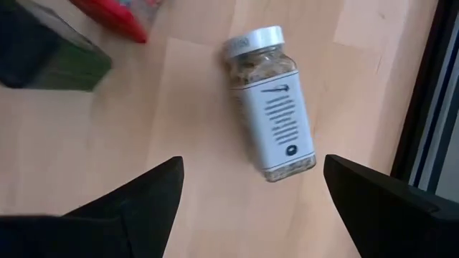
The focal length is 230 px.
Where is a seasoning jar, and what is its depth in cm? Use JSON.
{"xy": [265, 89], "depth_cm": 15.8}
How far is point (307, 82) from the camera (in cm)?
21.0
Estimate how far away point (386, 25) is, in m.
0.22
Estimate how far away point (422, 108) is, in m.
0.23
